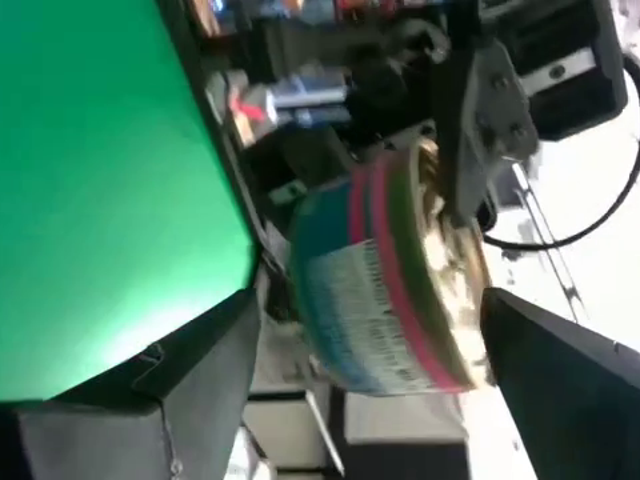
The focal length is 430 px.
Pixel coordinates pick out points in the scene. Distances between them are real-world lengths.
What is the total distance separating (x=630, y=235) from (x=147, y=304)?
136.60 inches

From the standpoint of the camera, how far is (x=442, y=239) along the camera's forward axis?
143mm

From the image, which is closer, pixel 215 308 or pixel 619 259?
pixel 215 308

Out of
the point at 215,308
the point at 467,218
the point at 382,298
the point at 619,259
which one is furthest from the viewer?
the point at 619,259

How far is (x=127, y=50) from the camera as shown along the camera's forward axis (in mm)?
451

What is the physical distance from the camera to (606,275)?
10.124 ft

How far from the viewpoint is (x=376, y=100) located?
8.54 inches

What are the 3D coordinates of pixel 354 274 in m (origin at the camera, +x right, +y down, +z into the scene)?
(0.010, 0.010, 0.122)

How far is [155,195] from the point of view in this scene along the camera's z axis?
0.491m

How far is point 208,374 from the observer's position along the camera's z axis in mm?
72

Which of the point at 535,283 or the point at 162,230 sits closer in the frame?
the point at 162,230

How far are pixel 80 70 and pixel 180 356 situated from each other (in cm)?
39.8

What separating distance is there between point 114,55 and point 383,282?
0.424m

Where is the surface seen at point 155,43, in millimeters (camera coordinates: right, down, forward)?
(-189, -226, 504)

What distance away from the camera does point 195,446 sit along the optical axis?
69mm

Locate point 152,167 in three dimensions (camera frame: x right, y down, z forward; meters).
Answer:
(-0.184, -0.080, 0.488)

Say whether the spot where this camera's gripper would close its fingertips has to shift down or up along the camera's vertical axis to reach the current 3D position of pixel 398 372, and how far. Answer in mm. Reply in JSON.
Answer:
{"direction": "down", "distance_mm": 22}

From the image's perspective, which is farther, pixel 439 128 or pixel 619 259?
pixel 619 259

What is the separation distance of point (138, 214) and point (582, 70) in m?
0.411

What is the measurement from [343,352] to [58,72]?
35.5 cm

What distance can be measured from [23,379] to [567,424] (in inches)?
13.78

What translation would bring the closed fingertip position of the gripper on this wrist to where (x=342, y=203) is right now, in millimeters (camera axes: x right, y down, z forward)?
(-9, -29, 22)

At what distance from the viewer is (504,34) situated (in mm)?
186

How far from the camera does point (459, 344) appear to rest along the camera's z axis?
0.123 meters

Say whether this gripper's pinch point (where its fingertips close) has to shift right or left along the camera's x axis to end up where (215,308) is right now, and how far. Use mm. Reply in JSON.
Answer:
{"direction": "left", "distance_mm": 37}

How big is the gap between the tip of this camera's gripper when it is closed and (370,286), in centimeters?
1.3

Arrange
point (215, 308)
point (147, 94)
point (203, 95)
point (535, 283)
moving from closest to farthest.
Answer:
point (215, 308)
point (147, 94)
point (203, 95)
point (535, 283)
